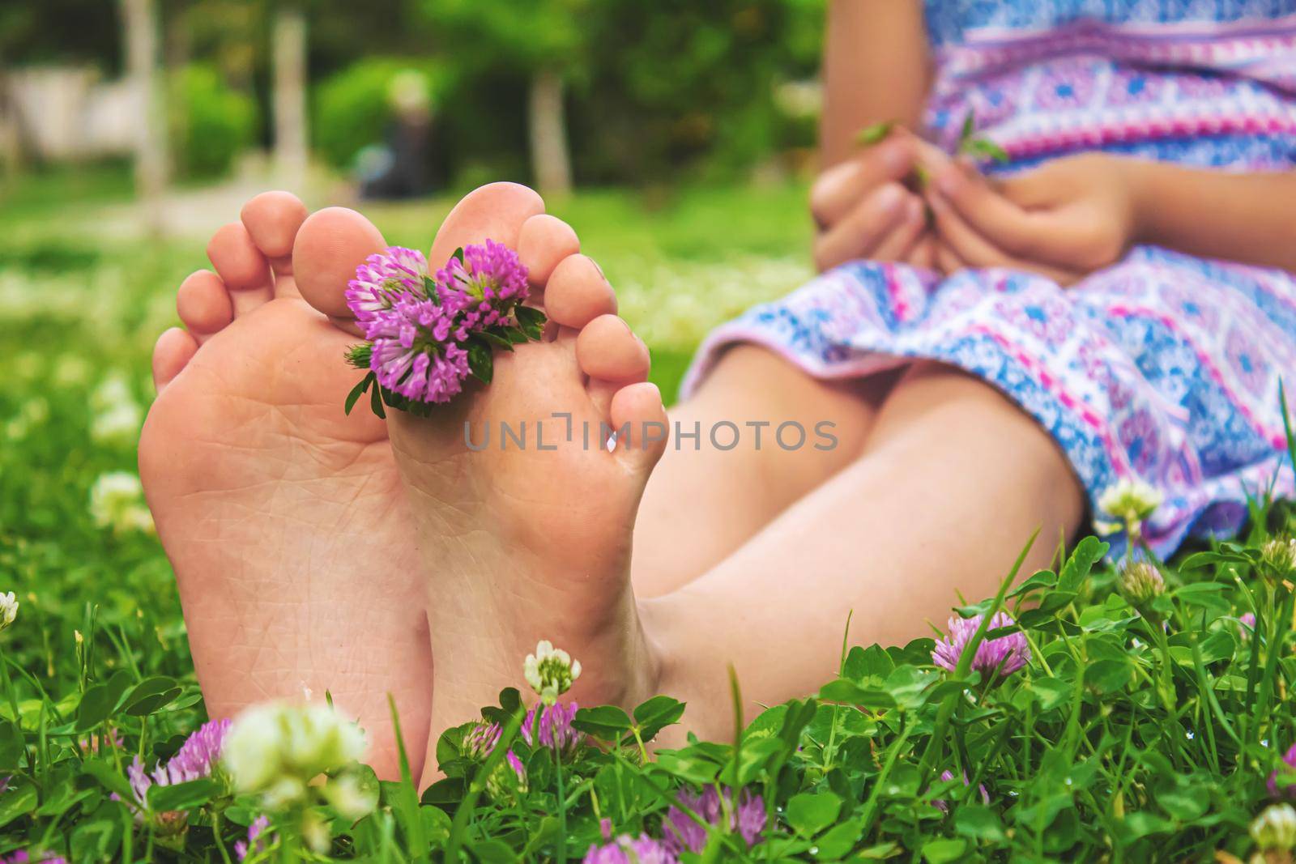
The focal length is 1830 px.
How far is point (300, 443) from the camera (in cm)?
55.0
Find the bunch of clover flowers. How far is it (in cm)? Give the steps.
Pixel: (434, 323)
Endpoints: (347, 401), (525, 274)
Size in pixels = sqrt((525 - 347)**2 + (401 - 274)**2) = 219 px
True size ~ 6.0 cm
Depth = focal length * true size / size in pixels = 1830 * 6.0 / 219 = 50.1 cm
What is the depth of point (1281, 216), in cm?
73.0
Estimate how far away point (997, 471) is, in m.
0.596
